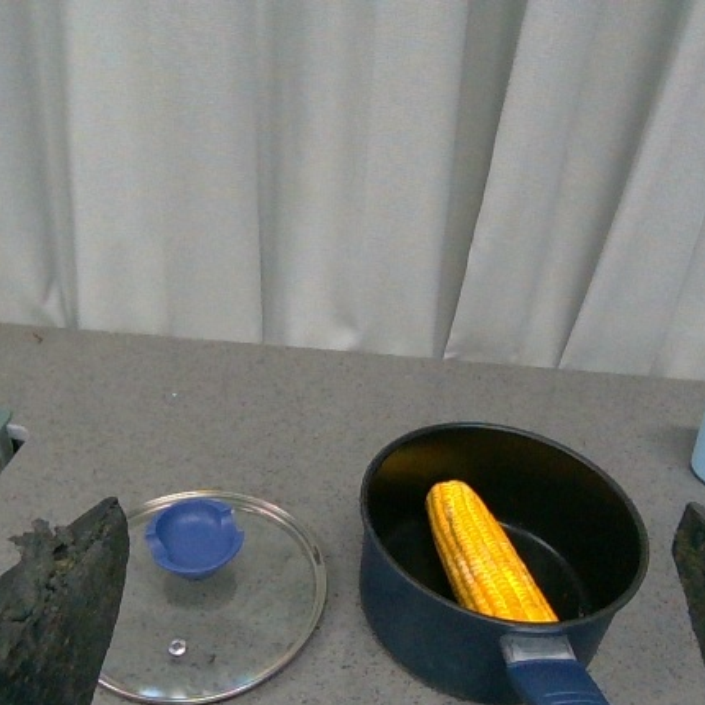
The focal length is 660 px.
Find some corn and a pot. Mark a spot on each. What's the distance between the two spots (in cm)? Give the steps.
Corn: pixel (491, 581), depth ≈ 38.2 cm
Pot: pixel (574, 528), depth ≈ 45.1 cm
Offset across the image ≈ 7.6 cm
Depth offset = 45.1 - 38.2 = 6.9 cm
Total distance = √(offset across the image² + depth offset²) = √(7.6² + 6.9²) = 10.3 cm
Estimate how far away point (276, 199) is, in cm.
63.9
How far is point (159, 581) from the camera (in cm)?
43.5
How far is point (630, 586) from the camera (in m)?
0.350
